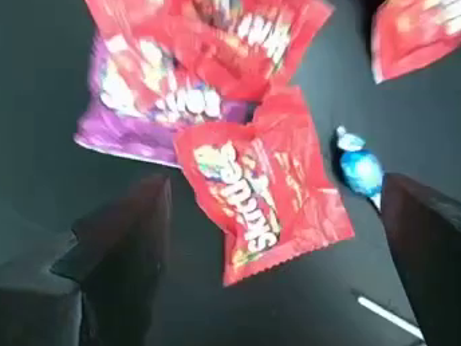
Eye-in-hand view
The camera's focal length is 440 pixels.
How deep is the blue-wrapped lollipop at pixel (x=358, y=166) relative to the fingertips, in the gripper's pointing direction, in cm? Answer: About 10.3 centimeters
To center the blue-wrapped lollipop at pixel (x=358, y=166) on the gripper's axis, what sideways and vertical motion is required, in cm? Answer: Right 5.3 centimeters; down 4.5 centimeters
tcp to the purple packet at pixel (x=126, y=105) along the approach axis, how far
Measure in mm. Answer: About 104 millimeters
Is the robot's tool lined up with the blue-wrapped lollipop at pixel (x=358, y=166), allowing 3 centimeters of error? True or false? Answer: False
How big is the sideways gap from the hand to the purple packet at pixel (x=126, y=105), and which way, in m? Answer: Left 0.062 meters
